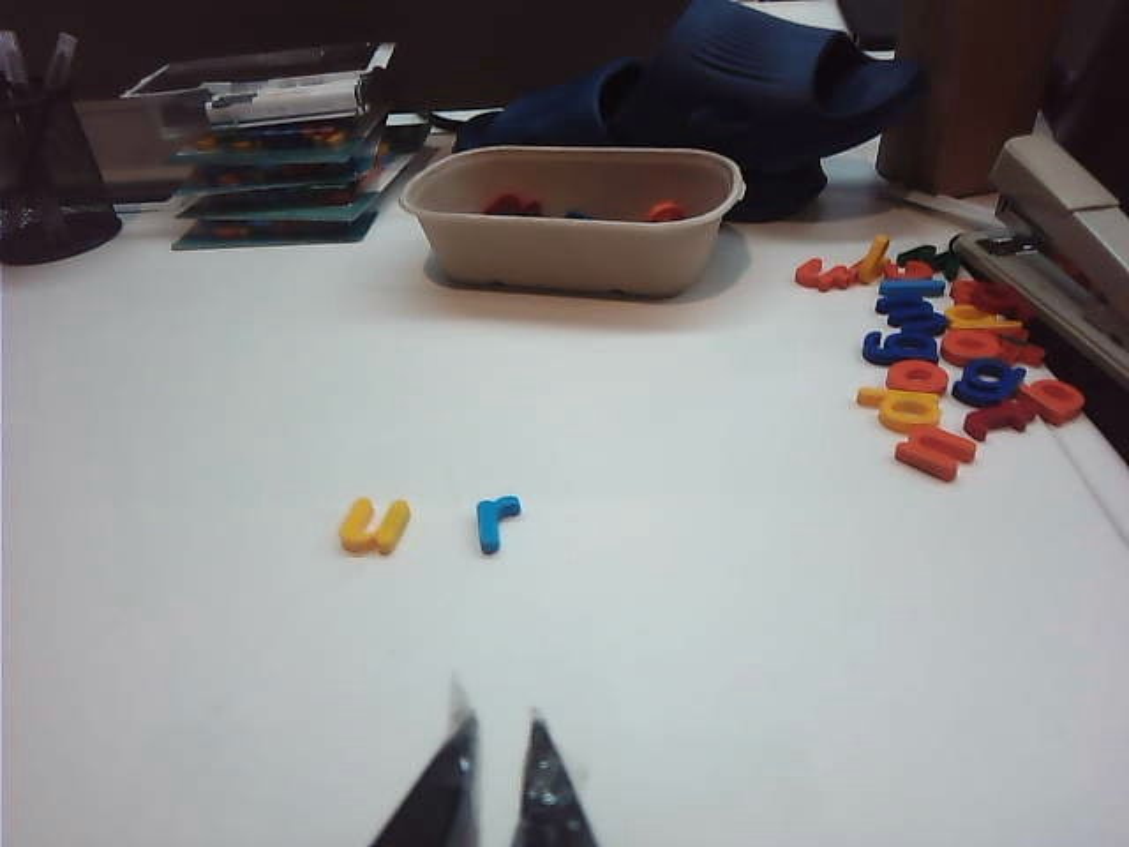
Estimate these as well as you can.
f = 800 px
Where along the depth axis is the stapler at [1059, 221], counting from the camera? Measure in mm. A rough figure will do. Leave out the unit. 375
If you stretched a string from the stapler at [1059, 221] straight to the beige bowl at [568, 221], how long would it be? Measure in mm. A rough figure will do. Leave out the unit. 231
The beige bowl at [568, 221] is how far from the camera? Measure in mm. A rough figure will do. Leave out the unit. 407
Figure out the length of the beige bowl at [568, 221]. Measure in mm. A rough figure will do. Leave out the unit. 164
